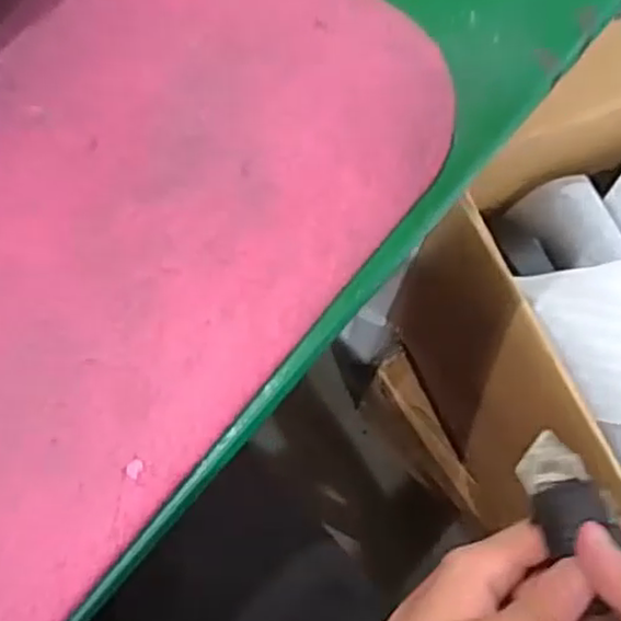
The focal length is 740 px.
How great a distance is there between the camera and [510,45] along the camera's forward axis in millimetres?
343

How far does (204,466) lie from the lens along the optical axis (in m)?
0.280

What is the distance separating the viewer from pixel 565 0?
1.132 feet

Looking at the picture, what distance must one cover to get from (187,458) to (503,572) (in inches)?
5.60

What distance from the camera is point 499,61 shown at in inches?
13.47

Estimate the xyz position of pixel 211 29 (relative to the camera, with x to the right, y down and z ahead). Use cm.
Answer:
(-4.4, -12.4, 33.1)

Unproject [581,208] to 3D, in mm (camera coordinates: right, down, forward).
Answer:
(231, -86, 649)

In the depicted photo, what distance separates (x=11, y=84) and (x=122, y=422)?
0.519ft

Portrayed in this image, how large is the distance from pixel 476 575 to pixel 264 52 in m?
0.241

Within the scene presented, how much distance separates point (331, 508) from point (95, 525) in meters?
0.790

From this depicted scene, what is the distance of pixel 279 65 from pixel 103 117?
79 millimetres

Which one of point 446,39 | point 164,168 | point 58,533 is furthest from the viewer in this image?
point 446,39

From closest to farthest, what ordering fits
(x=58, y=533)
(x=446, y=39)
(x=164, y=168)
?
(x=58, y=533) → (x=164, y=168) → (x=446, y=39)

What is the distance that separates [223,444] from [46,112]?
16.2cm

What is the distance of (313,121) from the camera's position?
317 millimetres

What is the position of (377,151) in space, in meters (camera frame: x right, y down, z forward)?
(0.027, -0.065, 0.312)

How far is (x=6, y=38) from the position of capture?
328 mm

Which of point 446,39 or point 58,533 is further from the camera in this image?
point 446,39

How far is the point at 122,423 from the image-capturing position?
10.92 inches

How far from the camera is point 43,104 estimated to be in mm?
318

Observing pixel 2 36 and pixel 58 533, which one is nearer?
pixel 58 533

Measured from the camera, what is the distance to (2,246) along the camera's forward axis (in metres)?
0.299
